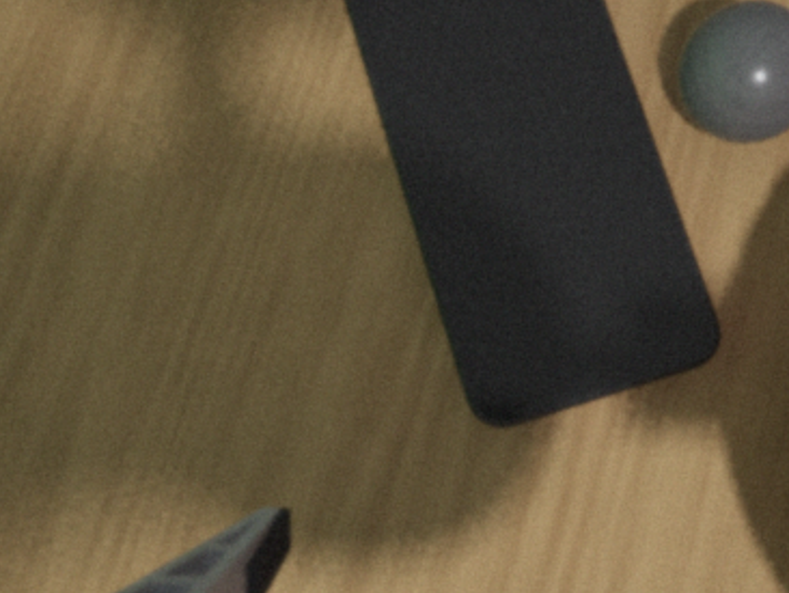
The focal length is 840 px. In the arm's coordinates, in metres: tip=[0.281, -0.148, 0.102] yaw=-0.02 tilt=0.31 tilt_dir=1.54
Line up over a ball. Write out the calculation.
Ball: pixel (749, 72)
Where the gripper would land: (525, 490)
Offset right in the image ~ 0.057 m
Offset up in the image ~ 0.110 m
Image right, in the arm's axes = (cos(yaw), sin(yaw)) = (cos(-0.02), sin(-0.02)) = (1.000, -0.020)
Image up, in the arm's axes = (-sin(yaw), cos(yaw)) = (0.020, 1.000)
Move = offset right * image right + offset up * image up = 0.057 * (1.000, -0.020) + 0.110 * (0.020, 1.000) = (0.059, 0.109) m
Goal = tip + move = (0.281, -0.148) + (0.059, 0.109) = (0.340, -0.039) m
Length of the move = sqrt(0.059**2 + 0.109**2) = 0.124 m
Already lined up (within 0.02 m)? 0.124 >= 0.02, so no
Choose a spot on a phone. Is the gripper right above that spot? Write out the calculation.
Phone: pixel (524, 156)
Where the gripper would land: (525, 490)
Offset right in the image ~ -0.001 m
Offset up in the image ~ 0.096 m
Image right, in the arm's axes = (cos(yaw), sin(yaw)) = (cos(-0.02), sin(-0.02)) = (1.000, -0.020)
Image up, in the arm's axes = (-sin(yaw), cos(yaw)) = (0.020, 1.000)
Move = offset right * image right + offset up * image up = -0.001 * (1.000, -0.020) + 0.096 * (0.020, 1.000) = (0.001, 0.096) m
Goal = tip + move = (0.281, -0.148) + (0.001, 0.096) = (0.282, -0.052) m
Length of the move = sqrt(0.001**2 + 0.096**2) = 0.096 m
Lined up (within 0.02 m)? 0.096 >= 0.02, so no
